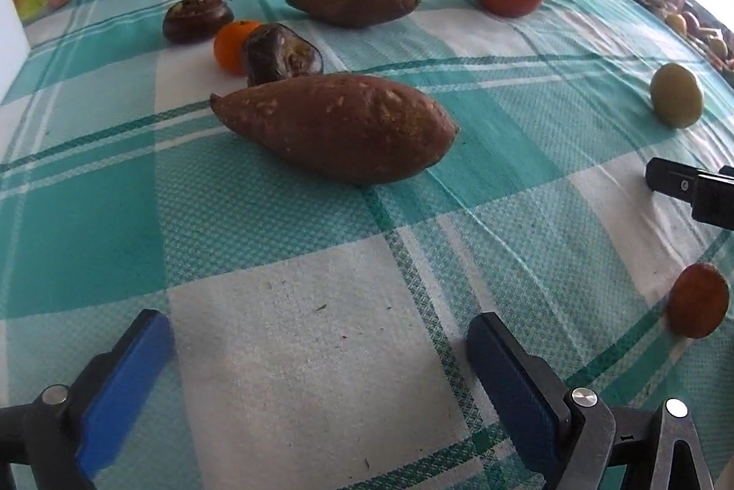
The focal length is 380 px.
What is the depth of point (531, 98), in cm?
18.8
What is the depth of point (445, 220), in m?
0.14
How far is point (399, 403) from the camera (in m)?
0.10
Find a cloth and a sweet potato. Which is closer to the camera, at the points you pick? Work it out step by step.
Cloth: pixel (317, 445), depth ≈ 9.1 cm
Sweet potato: pixel (344, 126), depth ≈ 12.4 cm
Depths: 9.1 < 12.4
Closer to the camera: cloth
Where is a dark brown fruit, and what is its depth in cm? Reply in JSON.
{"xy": [273, 51], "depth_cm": 15.8}
